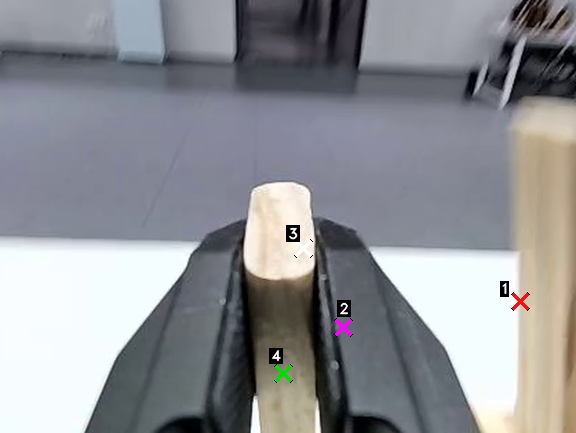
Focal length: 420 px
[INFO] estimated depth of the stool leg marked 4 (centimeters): 8.1
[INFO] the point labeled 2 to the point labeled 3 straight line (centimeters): 2.2
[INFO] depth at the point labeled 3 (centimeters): 7.9
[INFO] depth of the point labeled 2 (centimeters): 6.0
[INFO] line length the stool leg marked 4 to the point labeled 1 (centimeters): 15.9
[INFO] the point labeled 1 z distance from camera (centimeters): 19.3
